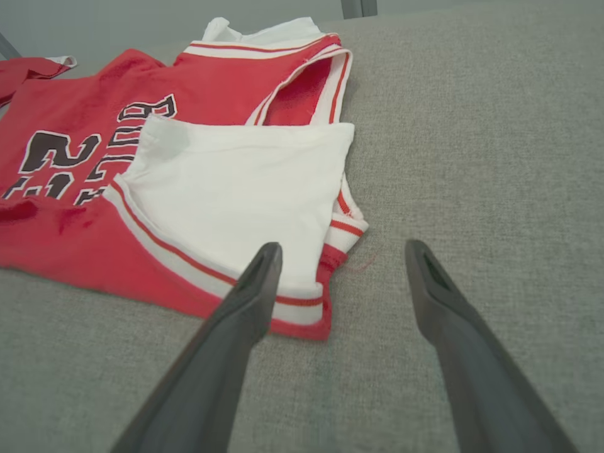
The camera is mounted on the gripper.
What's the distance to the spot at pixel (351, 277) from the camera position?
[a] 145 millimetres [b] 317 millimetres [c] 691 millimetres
a
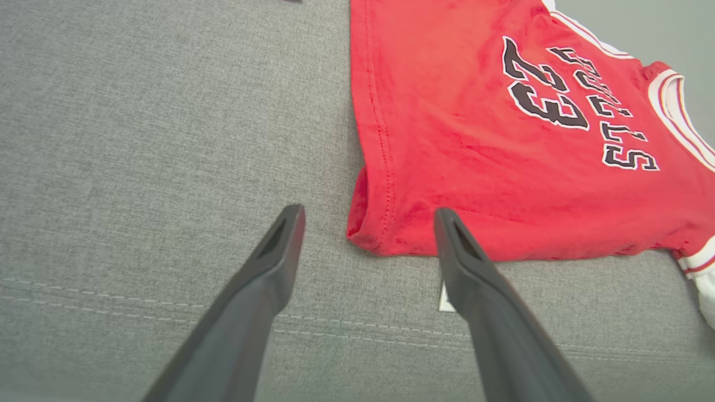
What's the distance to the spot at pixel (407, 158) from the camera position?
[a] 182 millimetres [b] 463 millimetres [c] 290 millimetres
a
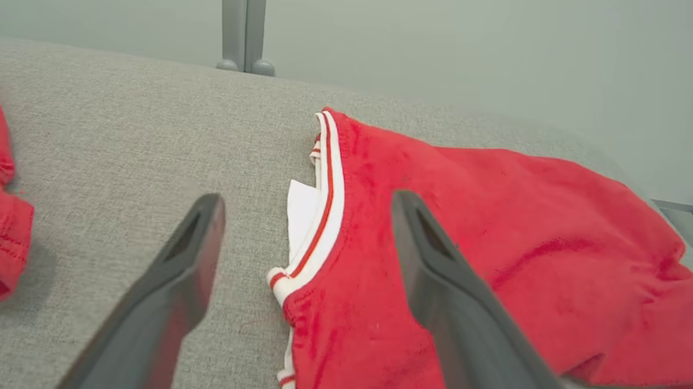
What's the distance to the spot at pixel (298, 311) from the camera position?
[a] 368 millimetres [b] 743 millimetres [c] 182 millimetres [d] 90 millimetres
c
